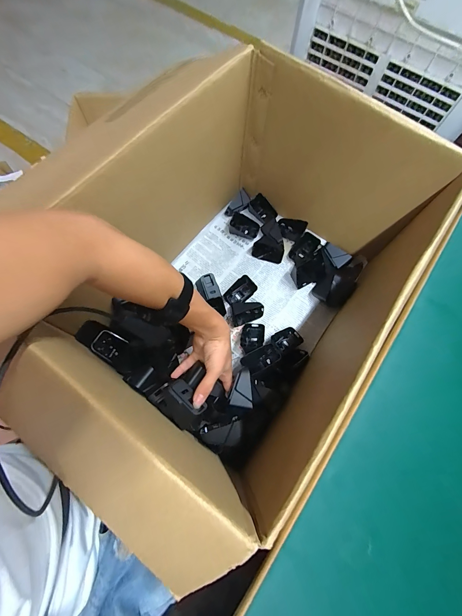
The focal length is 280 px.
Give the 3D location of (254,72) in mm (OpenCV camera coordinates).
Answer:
(40, -397, 471)

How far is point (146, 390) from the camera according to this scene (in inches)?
18.01

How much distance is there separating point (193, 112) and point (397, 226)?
40.4 centimetres

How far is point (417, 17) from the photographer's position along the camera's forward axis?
0.50 meters

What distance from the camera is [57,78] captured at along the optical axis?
1.68 m

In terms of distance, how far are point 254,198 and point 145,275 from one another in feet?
1.58

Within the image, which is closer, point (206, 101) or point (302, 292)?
point (206, 101)

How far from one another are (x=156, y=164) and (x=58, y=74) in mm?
1942

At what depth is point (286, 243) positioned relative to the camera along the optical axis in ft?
2.29

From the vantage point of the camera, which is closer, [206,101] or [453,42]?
[206,101]

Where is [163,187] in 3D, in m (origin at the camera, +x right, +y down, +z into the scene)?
(-0.120, -0.213, 0.496)

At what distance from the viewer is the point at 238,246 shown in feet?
2.29

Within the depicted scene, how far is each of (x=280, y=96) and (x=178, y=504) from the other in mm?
621

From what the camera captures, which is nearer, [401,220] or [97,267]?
[97,267]

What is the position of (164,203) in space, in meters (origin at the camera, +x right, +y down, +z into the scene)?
(-0.125, -0.196, 0.525)

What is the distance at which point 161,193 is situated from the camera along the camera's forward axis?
0.50 meters

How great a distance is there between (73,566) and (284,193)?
742 mm

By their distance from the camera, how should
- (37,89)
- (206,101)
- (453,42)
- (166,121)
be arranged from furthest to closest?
(37,89) > (453,42) > (206,101) > (166,121)

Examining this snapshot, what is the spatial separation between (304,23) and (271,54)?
28.2 cm

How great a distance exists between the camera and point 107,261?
11.30 inches

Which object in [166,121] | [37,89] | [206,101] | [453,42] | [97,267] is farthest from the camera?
[37,89]

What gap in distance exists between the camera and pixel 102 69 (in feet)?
6.61

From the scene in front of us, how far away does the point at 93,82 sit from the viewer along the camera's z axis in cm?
172.1
